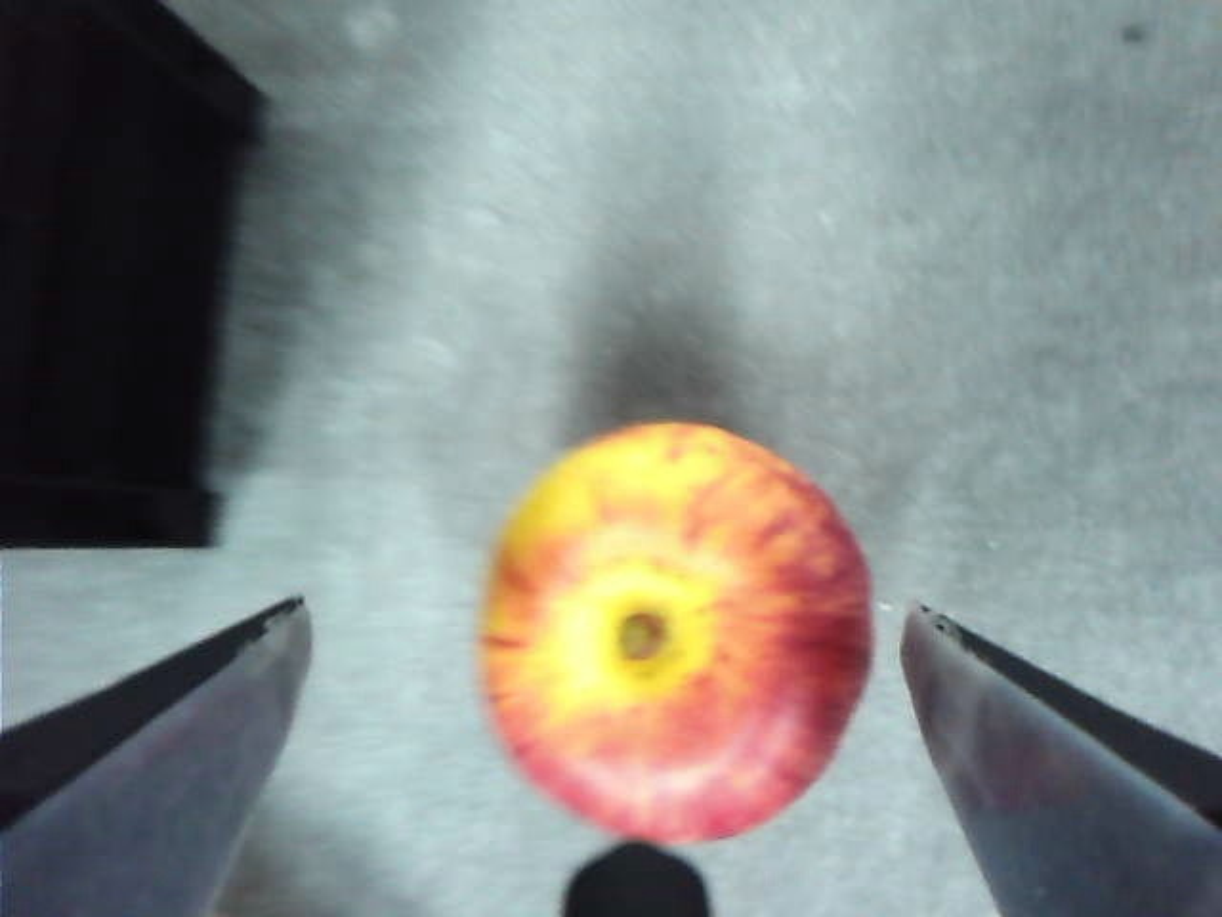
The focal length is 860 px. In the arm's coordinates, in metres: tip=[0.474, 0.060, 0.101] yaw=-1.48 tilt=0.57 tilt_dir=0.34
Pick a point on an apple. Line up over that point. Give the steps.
Apple: at (673, 633)
Spot straight below the gripper: (647, 656)
Offset right in the image ≈ 0.003 m
Offset up in the image ≈ 0.004 m
Image right, in the arm's axes = (cos(yaw), sin(yaw)) = (cos(-1.48), sin(-1.48)) = (0.091, -0.996)
Image up, in the arm's axes = (-sin(yaw), cos(yaw)) = (0.996, 0.091)
Move = offset right × image right + offset up × image up = 0.003 × (0.091, -0.996) + 0.004 × (0.996, 0.091) = (0.004, -0.003) m
New position = tip + move = (0.474, 0.060) + (0.004, -0.003) = (0.478, 0.057) m
Length of the move = √(0.004² + (-0.003)²) = 0.005 m
Lined up already (within 0.02 m)? 0.005 < 0.02, so yes
